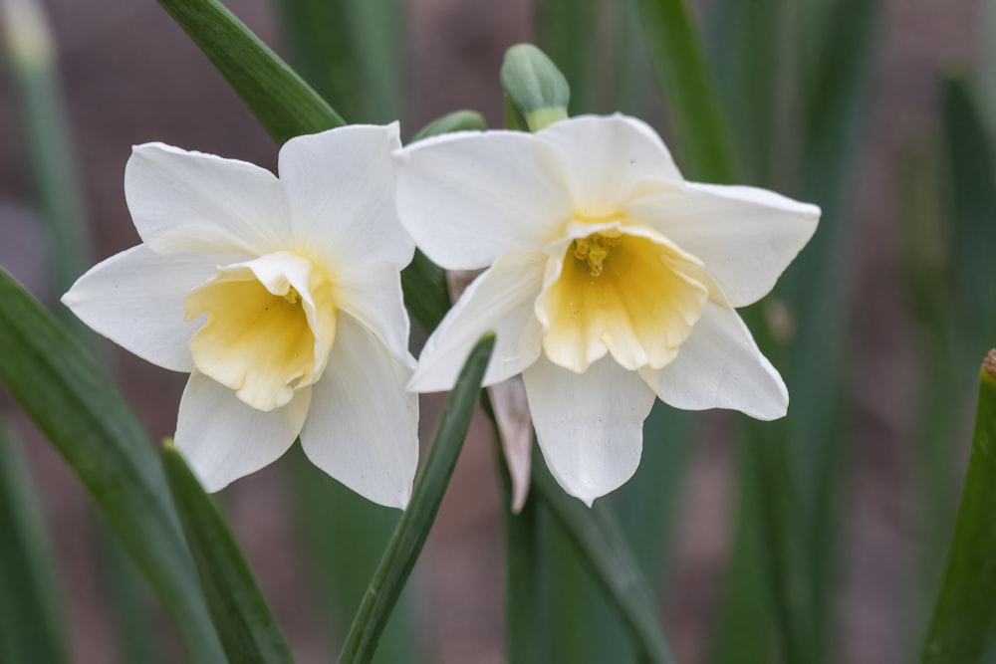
Measure the straight-line distance from the flower center seen at (620, 301) to the white petal seen at (365, 419). Round it. Tell me briefly. -> Roughly 5 cm.
How far away from the viewer does the spot at pixel (364, 386) sit? Round it. Tell me briefly. -> Roughly 27 cm from the viewpoint.
What is the distance between the camera and the white petal seen at (365, 419)? Round it. Tell me briefly. -> It's 27 cm away.
Give me the range from the camera to the flower center seen at (620, 301). Round it. Tell me briefly. -> The depth is 28 cm.
Q: distance between the spot at pixel (364, 386) and the green flower bud seen at (533, 89)? Round it. Tell me briefly. -> Somewhere around 6 cm.
